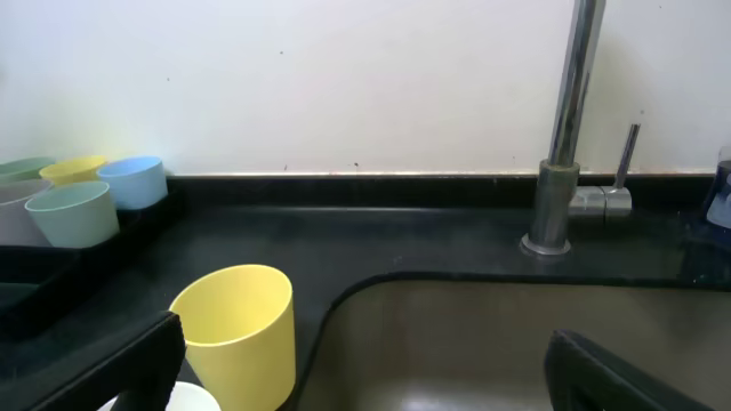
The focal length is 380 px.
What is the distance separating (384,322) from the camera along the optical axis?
0.317 metres

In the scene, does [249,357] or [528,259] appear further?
[528,259]

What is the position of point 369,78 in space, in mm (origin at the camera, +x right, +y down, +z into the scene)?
(7, -157, 448)

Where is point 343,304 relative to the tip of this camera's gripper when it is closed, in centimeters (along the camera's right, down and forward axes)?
(-1.9, 5.2, 24.2)

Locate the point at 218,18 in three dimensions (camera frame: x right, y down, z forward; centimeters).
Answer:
(-17.1, -22.5, 43.9)

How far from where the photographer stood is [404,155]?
0.485 m

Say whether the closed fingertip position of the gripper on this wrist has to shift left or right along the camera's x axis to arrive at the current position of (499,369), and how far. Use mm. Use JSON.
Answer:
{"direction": "right", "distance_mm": 100}

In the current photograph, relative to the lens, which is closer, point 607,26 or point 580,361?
point 580,361

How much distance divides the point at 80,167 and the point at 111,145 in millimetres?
49

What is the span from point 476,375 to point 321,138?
1.098ft

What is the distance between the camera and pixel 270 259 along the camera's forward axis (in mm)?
406

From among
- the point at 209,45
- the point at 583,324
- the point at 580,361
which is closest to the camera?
the point at 580,361

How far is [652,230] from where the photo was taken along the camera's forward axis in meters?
0.407

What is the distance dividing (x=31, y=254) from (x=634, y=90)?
2.223ft

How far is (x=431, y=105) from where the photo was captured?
453mm

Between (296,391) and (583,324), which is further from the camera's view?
(583,324)

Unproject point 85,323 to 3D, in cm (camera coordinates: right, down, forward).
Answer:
(-25.3, 10.4, 33.6)

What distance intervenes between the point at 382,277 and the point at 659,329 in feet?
0.753

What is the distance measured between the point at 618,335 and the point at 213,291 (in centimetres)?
30.9

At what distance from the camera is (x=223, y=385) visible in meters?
0.216

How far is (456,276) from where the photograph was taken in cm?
35.6

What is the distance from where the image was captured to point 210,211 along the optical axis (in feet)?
1.703

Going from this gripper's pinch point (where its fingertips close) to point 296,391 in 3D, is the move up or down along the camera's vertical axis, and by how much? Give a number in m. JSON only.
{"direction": "down", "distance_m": 0.092}

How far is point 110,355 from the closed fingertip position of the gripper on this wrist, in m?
0.056

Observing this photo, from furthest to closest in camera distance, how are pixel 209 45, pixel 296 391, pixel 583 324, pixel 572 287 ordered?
pixel 209 45 > pixel 572 287 > pixel 583 324 > pixel 296 391

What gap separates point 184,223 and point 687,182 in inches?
24.59

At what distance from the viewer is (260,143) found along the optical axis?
0.503 m
